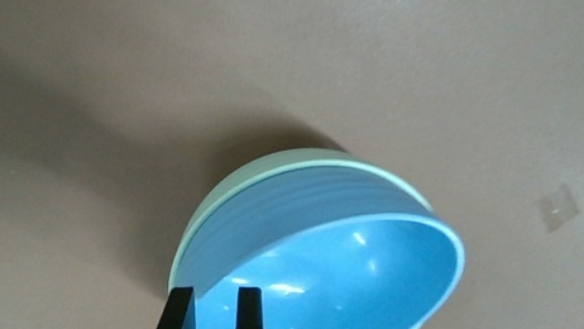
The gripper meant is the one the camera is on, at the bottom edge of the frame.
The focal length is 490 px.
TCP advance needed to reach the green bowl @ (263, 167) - 5.3 cm
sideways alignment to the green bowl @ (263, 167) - right 1.7 cm
